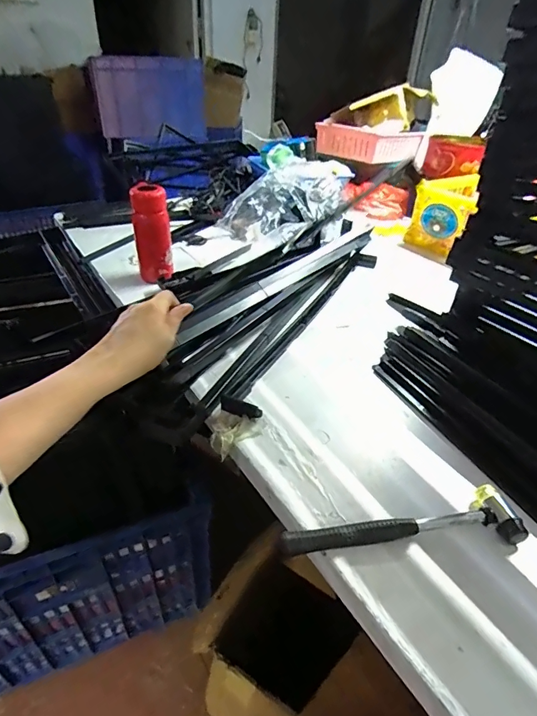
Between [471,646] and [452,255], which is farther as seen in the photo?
[452,255]

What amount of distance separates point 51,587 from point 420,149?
1498 mm

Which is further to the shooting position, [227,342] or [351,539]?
[227,342]

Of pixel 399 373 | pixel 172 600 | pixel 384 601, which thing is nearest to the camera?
pixel 384 601

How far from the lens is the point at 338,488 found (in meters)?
0.468

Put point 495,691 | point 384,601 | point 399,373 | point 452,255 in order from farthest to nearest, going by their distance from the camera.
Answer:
point 452,255 > point 399,373 > point 384,601 > point 495,691

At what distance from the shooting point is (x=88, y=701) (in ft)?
2.788

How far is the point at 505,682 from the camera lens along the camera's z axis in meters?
0.320

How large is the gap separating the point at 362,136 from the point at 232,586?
120.7 centimetres

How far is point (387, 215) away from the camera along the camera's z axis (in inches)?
48.97

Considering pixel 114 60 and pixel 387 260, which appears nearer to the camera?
pixel 387 260

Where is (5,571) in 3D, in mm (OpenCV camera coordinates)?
(-432, 351, 667)

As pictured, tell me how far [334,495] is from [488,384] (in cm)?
31.7

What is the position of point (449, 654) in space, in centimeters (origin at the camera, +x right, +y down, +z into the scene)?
(14.6, 23.8, 33.7)

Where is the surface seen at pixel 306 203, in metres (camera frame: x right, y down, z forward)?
(0.077, -0.318, 0.895)

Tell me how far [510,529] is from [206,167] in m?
1.628

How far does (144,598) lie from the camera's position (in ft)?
2.946

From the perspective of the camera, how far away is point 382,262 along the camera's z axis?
39.96 inches

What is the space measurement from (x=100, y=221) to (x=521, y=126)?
3.183 feet

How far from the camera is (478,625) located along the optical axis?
0.348 m

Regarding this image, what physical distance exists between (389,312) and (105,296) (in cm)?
56.9

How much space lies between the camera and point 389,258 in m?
1.044

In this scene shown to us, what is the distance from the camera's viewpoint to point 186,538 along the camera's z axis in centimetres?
85.4
